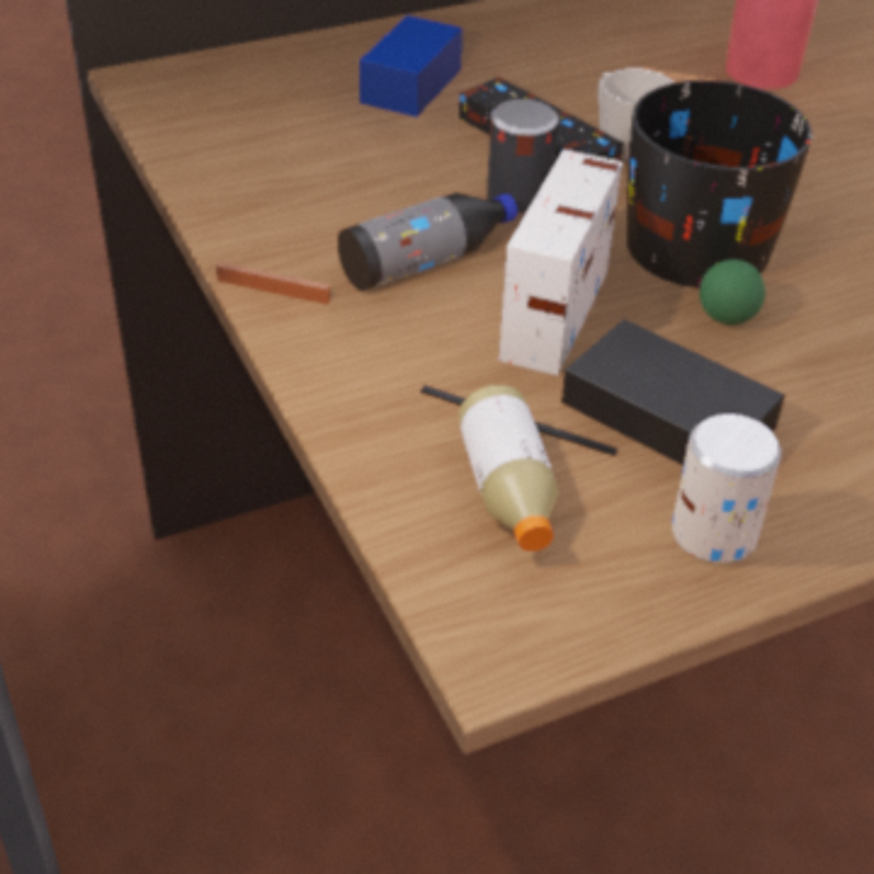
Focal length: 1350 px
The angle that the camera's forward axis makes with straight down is 48 degrees.
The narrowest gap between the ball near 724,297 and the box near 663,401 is 0.089 m.
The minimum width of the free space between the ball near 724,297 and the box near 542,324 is 0.105 m.
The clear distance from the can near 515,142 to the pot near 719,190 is 0.088 m.
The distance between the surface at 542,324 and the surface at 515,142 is 0.280 m.
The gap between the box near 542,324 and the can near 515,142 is 0.090 m.
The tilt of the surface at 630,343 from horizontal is 0 degrees.
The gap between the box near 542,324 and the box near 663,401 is 0.026 m.
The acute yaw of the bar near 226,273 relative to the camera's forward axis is 74 degrees.
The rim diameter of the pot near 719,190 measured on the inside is 0.178 m.
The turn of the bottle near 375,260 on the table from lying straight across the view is 33 degrees.
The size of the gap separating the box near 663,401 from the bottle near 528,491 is 0.059 m.
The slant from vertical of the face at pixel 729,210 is 4 degrees.
